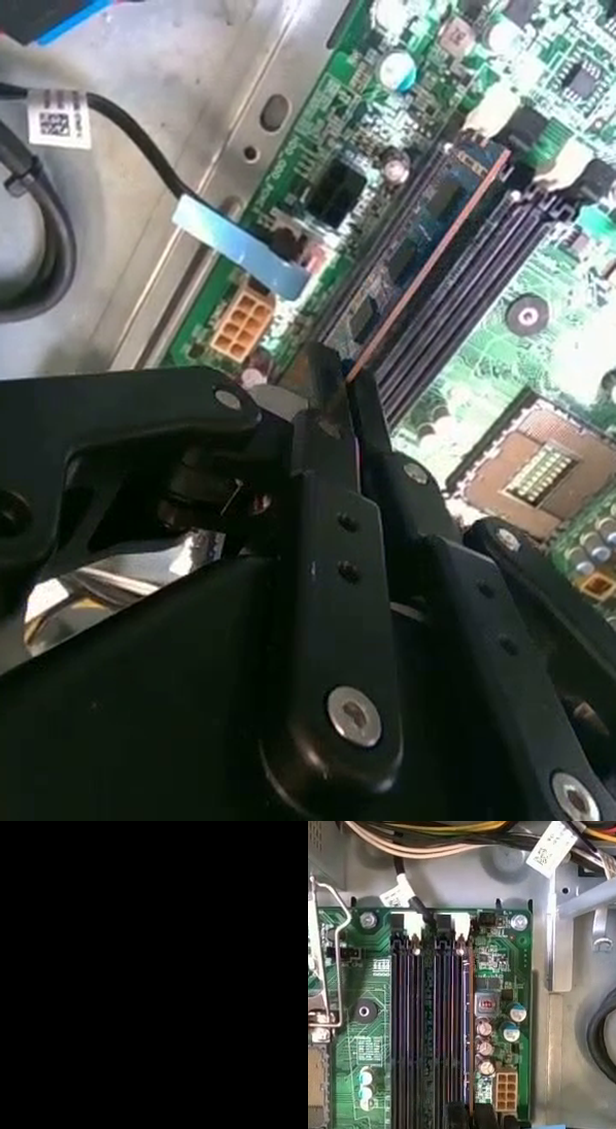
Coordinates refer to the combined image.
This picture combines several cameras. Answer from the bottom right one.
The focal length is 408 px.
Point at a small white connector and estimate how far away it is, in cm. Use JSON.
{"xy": [506, 1091], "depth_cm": 18.8}
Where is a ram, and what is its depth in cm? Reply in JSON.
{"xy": [470, 1048], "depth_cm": 18.4}
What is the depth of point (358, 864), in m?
0.201
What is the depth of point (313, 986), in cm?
19.2
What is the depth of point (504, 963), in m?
0.195
